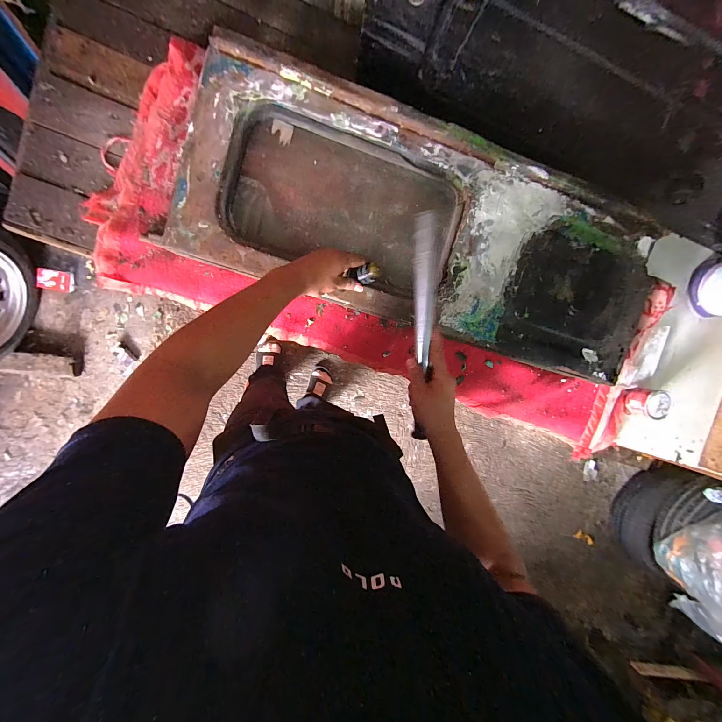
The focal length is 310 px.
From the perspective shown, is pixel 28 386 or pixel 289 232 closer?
pixel 289 232

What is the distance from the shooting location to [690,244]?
0.78 m

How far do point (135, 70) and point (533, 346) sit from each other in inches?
38.49

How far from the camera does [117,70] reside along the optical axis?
59.4 cm

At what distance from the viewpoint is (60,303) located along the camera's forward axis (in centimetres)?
128.7

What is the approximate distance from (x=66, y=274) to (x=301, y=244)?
4.133 ft

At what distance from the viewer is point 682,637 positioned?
150.4 centimetres

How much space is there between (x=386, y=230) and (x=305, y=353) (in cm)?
79.1

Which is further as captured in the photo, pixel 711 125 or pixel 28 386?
pixel 28 386

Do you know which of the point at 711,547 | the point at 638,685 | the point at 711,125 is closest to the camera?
the point at 711,125

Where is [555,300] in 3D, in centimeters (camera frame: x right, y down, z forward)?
(42.8, -13.2, 68.0)

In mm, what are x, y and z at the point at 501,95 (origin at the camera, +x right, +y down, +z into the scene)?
(250, -474, 552)

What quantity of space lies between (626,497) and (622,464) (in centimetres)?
15.7

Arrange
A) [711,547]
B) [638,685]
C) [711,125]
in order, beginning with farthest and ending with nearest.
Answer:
1. [638,685]
2. [711,547]
3. [711,125]

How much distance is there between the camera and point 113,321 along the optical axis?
1318mm

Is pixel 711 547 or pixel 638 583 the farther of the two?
pixel 638 583

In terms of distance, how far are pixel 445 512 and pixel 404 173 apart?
24.40 inches

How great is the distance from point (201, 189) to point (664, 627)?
103.49 inches

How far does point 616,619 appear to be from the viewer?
1.61 meters

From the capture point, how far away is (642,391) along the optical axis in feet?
2.53

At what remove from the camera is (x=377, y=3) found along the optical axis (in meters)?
0.48

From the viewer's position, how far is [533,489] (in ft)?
5.05

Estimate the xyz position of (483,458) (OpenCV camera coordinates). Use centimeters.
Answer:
(56.6, 45.1, 143.5)
